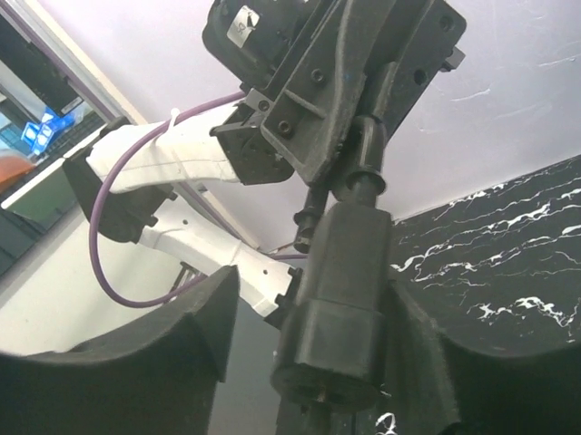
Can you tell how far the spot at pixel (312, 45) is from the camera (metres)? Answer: Roughly 0.190 m.
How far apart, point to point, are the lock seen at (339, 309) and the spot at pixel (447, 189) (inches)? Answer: Straight line: 27.4 in.
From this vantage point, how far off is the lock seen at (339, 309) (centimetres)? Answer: 9.1 cm from the camera.
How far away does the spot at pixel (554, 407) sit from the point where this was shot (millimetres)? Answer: Its depth is about 45 mm.
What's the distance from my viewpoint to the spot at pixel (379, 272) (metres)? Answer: Roughly 0.098 m.
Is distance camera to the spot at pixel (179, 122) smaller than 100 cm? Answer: Yep
